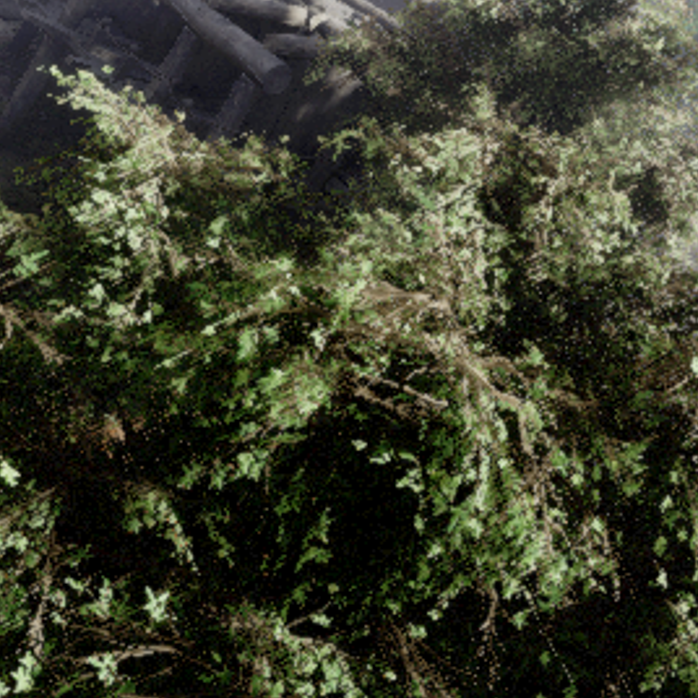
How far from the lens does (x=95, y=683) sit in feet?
13.5

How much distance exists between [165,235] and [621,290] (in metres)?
3.10

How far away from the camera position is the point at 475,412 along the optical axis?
3150 mm

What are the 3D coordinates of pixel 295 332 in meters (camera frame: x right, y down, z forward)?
(-0.17, -0.09, 3.25)

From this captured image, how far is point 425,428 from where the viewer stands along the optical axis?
3.61 m

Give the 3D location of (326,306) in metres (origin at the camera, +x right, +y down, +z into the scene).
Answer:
(-0.06, -0.17, 3.13)

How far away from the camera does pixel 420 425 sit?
373cm

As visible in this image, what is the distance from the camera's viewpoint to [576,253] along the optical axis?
5.97 metres

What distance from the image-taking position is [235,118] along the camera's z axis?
1487 cm

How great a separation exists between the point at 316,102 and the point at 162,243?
42.3 feet

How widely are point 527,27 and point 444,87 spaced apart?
1.64m

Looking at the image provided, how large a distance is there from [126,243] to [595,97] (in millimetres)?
9084

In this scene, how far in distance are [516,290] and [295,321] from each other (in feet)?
10.6

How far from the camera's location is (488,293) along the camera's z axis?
6.55m

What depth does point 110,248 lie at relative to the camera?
19.1 ft

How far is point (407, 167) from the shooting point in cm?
752

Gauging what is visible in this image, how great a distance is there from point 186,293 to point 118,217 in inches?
25.4

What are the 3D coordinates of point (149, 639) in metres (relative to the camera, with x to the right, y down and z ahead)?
(-0.78, 1.16, 4.19)
